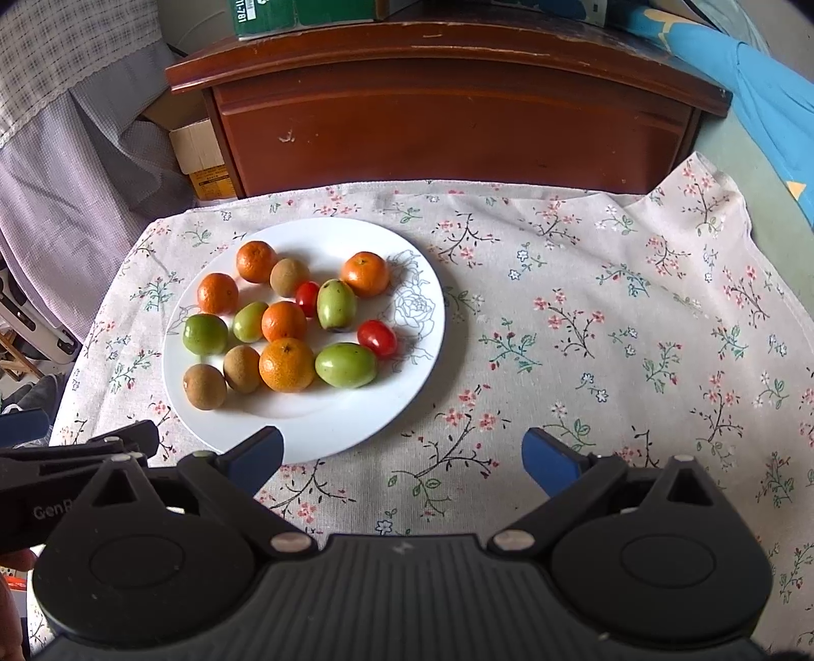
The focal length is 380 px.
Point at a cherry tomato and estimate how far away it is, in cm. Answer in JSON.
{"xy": [374, 336], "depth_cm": 22.9}
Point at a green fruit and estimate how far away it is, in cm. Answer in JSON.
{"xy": [346, 363], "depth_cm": 21.4}
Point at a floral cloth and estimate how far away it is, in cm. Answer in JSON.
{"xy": [637, 329], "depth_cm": 25.2}
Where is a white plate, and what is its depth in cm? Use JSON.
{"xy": [320, 421], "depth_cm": 21.6}
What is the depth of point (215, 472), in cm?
8.0
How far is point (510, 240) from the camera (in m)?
0.289
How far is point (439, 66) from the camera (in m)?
0.234
